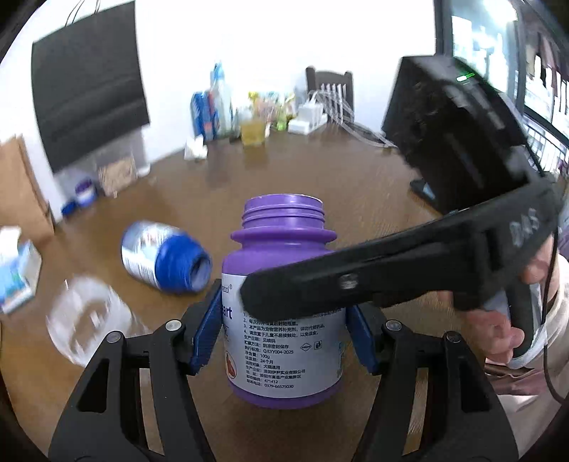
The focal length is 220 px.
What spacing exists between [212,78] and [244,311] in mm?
710

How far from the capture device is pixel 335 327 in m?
0.085

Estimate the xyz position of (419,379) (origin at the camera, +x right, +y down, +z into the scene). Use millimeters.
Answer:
(120, 136, 128)

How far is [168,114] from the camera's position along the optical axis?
1.675 ft

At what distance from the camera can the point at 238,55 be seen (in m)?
0.576

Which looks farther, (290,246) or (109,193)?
(109,193)

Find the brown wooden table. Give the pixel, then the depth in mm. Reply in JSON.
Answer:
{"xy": [356, 199], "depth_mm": 347}

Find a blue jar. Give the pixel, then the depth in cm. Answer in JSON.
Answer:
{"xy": [167, 263], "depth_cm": 17.6}

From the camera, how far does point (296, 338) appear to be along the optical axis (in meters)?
0.077

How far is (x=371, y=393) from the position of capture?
128 millimetres

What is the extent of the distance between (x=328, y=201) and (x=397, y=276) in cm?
29.8

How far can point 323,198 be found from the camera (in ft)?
1.145

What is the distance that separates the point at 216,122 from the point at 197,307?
25.92 inches

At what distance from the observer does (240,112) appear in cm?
61.4

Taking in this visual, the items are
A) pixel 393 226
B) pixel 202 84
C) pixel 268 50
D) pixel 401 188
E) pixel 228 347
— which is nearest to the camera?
pixel 228 347

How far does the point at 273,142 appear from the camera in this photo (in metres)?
0.578

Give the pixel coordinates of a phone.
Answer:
(423, 188)

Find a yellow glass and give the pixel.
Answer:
(253, 132)

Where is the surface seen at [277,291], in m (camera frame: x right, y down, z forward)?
(-0.002, 0.022, 0.072)

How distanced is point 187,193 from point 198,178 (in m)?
0.059

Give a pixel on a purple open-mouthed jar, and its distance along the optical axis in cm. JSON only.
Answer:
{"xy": [284, 352], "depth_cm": 7.6}

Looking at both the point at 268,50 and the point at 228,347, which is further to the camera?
the point at 268,50

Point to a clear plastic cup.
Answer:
[89, 323]
